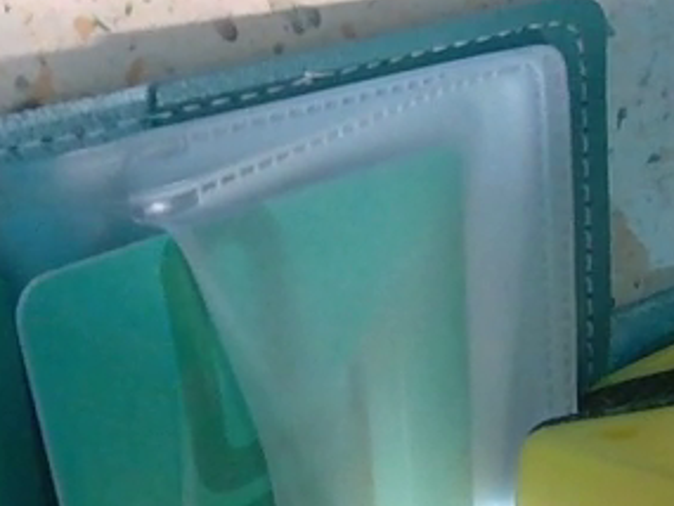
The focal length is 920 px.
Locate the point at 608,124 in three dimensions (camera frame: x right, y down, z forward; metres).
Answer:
(0.034, -0.016, 0.124)

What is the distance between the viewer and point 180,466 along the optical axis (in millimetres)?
72

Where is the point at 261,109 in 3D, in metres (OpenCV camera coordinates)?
(-0.007, -0.013, 0.086)

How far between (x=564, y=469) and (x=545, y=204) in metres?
0.031

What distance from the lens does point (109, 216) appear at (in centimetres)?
7.5

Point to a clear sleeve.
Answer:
(410,362)

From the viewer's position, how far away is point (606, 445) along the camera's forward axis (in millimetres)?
97

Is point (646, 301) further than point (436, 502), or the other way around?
point (646, 301)

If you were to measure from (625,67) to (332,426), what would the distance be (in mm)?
64

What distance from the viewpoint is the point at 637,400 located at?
4.57 inches

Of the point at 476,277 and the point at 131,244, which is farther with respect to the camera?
the point at 476,277

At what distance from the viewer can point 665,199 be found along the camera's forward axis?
0.133m

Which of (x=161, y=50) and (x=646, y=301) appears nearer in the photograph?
(x=161, y=50)

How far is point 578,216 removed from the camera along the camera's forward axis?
0.116 metres

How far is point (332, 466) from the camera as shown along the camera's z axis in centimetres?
8.9

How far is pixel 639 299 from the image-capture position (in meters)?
0.133

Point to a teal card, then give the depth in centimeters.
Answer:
[176, 481], 7.2 centimeters

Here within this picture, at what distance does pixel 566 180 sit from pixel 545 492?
36 millimetres
